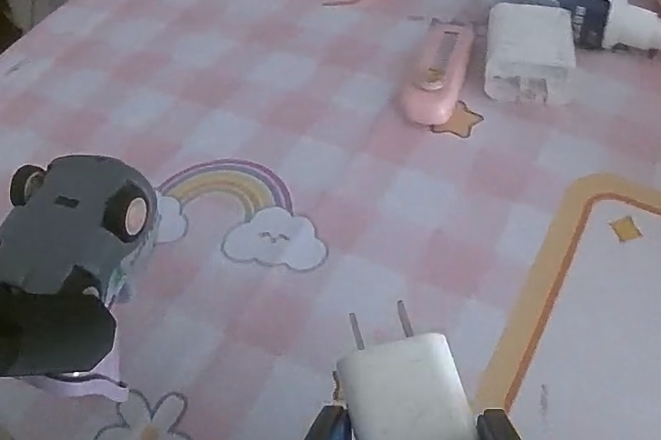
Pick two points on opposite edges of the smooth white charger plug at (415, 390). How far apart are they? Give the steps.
Physical size ≈ 2.4 cm
Edges: (348, 409), (459, 378)
Apparent size = √((459 - 348)² + (409 - 378)²) = 115 px
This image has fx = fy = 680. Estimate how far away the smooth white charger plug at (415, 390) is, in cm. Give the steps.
Depth = focal length × physical size / apparent size = 680 × 2.4 / 115 = 14.2 cm
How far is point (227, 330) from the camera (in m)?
0.25
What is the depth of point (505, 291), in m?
0.26
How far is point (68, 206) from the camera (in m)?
0.17
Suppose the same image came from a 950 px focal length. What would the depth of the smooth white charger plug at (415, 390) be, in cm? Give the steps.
Depth = focal length × physical size / apparent size = 950 × 2.4 / 115 = 19.8 cm
